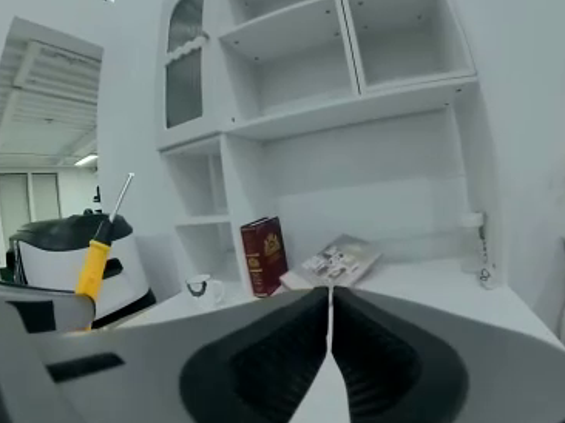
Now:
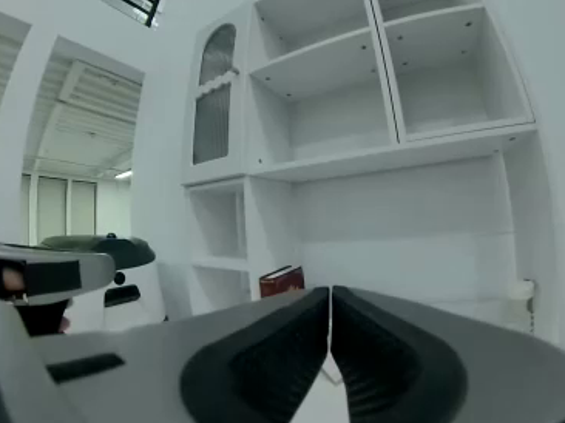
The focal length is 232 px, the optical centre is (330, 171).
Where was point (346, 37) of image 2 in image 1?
[311, 3]
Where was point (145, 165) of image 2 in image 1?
[113, 140]
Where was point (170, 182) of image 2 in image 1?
[144, 150]
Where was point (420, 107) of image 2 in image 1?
[380, 65]
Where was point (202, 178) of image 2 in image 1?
[178, 140]
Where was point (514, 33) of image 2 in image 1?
[467, 1]
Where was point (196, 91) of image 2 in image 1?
[166, 58]
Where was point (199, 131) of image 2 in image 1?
[171, 97]
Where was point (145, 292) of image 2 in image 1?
[127, 264]
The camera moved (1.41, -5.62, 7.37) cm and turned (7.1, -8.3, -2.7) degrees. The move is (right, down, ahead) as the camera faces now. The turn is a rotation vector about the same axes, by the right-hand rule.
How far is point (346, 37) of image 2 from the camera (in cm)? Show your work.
Match in image 1: (311, 3)
Lens distortion: too large to triangulate
Depth by eye: about 57.5 cm
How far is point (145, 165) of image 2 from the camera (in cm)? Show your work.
Match in image 1: (113, 140)
Lens distortion: too large to triangulate
Depth by eye: about 137.8 cm
